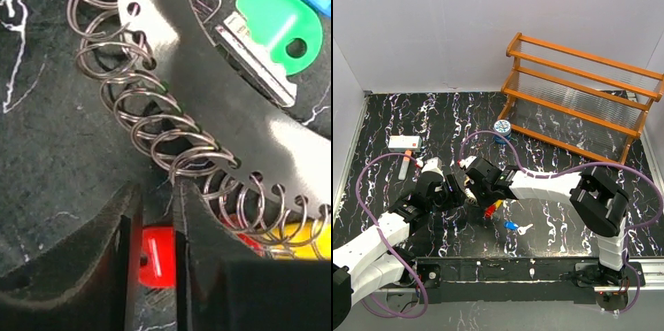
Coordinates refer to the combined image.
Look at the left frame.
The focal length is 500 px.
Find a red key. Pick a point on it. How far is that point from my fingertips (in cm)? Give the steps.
Where the fingertips would meet: at (155, 192), depth ≈ 14.9 cm
Red key: at (156, 260), depth ≈ 17.4 cm
Forward = object depth - fingertip depth = 17.4 - 14.9 = 2.5 cm
Right of the fingertips ≈ -0.1 cm
Down from the fingertips ≈ 2.7 cm
Total distance = √(forward² + right² + down²) = √(2.5² + (-0.1)² + 2.7²) = 3.7 cm
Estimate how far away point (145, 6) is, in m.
0.138
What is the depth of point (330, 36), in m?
0.147
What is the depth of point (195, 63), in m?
0.145
